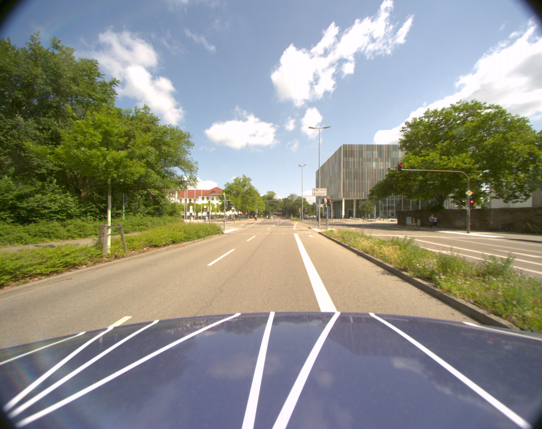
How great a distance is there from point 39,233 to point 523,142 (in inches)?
1552

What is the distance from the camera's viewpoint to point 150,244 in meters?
8.57

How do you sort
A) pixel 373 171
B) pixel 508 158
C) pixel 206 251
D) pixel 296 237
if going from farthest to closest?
pixel 373 171, pixel 508 158, pixel 296 237, pixel 206 251

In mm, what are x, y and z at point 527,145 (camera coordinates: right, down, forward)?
(26312, -7080, 19663)

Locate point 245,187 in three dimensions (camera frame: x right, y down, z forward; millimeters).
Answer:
(-7150, -7479, 53237)

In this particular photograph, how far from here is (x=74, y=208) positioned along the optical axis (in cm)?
1179

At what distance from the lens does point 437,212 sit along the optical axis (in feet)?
81.7

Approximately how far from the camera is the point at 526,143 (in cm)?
1913

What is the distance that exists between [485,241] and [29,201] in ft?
88.0

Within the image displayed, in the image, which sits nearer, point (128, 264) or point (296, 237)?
point (128, 264)

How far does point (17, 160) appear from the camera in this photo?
10805 mm

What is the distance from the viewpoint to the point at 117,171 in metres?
6.80

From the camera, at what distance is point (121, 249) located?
7.19 meters

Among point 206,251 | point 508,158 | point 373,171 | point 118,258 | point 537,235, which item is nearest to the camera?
point 118,258

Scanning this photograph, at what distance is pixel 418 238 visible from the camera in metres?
13.5

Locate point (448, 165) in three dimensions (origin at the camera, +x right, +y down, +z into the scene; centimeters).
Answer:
(1776, -490, 1918)

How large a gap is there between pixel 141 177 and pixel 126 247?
3.03 m

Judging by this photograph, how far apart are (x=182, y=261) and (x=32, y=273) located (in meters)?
3.58

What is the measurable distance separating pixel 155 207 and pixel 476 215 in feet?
109

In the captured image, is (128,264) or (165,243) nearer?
(128,264)

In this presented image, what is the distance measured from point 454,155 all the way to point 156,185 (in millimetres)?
30426

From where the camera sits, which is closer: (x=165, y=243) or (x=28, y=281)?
(x=28, y=281)

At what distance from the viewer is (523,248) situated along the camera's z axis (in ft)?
33.5
